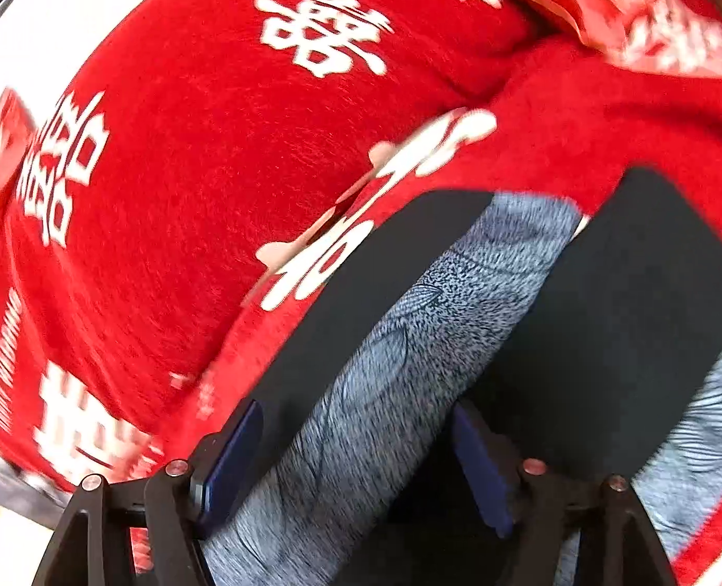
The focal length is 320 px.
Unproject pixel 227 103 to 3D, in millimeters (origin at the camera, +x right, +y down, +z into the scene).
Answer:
(-164, -241, 324)

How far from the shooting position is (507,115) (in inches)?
11.78

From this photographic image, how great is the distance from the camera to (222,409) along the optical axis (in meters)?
0.334

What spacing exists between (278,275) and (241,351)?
111 mm

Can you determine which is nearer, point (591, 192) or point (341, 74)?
point (591, 192)

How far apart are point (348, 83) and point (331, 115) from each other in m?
0.051

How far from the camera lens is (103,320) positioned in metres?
0.377

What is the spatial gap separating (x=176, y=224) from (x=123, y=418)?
1.320 ft

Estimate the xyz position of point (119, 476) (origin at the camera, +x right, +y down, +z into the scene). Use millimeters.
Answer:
(-574, 418, 499)

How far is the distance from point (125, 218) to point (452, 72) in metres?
0.489

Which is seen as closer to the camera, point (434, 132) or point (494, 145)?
point (494, 145)

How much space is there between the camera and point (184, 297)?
1.271 feet

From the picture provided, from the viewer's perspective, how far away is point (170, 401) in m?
0.459

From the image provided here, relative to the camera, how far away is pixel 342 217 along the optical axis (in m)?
0.424

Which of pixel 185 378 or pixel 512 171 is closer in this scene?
pixel 512 171

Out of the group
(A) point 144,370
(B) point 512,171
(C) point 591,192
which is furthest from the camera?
(A) point 144,370

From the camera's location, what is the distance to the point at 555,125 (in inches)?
9.32

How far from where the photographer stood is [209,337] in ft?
1.422

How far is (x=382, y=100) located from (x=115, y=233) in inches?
15.79

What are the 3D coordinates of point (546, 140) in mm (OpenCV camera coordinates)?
(166, -141, 230)

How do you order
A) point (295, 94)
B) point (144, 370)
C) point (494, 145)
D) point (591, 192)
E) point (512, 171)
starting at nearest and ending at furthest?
point (591, 192) < point (512, 171) < point (494, 145) < point (295, 94) < point (144, 370)

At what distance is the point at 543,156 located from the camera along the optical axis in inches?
8.66

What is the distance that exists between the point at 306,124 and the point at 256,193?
4.16 inches
